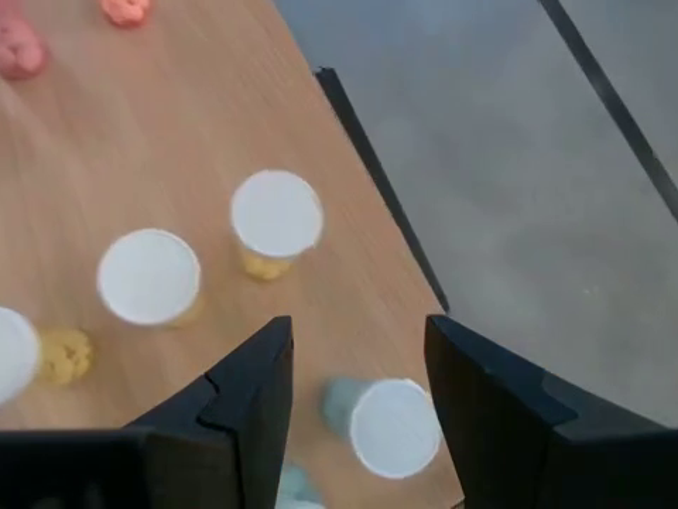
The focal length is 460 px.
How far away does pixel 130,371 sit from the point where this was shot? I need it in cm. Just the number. 17.0
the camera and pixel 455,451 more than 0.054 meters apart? Yes
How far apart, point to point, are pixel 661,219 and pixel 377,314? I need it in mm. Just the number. 1669
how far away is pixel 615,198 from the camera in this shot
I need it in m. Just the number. 1.478
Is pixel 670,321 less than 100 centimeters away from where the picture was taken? No
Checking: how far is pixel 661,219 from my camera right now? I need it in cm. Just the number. 150.2
